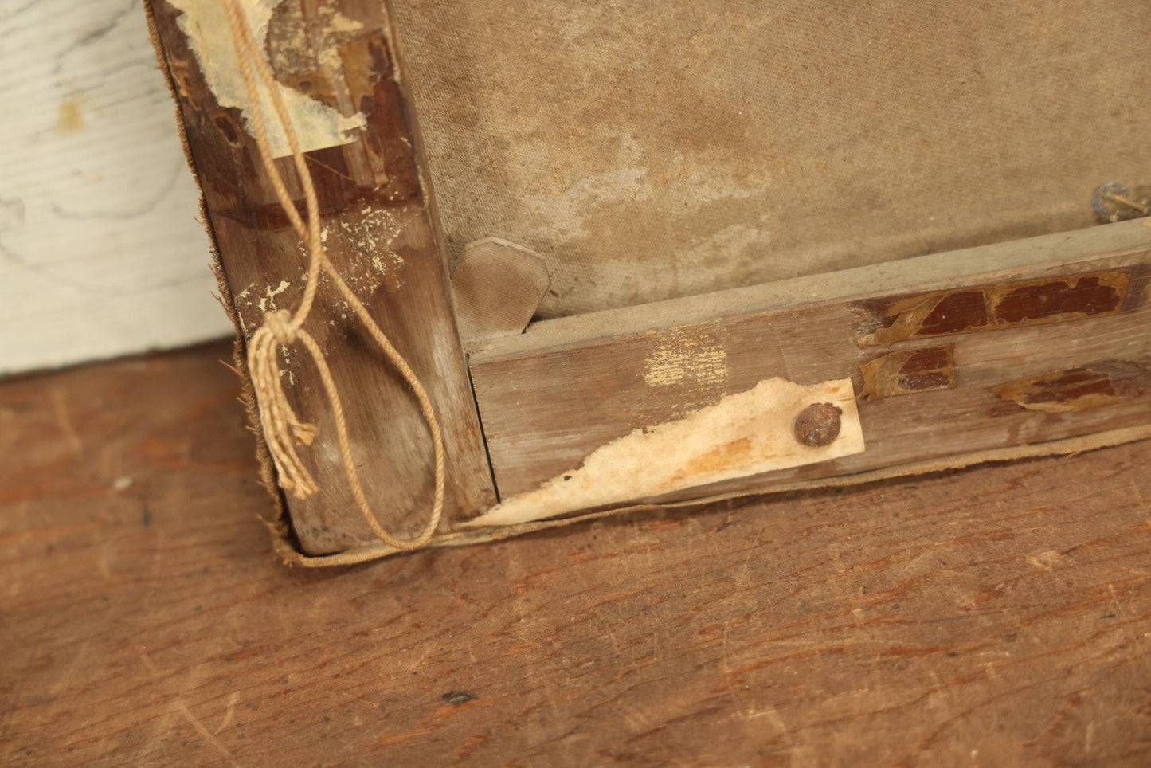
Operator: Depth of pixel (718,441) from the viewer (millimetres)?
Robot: 236 millimetres
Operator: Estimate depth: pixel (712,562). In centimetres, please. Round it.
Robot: 24 centimetres
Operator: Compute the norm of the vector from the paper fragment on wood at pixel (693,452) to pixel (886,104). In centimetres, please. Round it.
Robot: 10 centimetres
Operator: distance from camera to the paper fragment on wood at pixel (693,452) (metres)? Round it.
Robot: 0.24 metres
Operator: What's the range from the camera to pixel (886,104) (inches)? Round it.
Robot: 10 inches
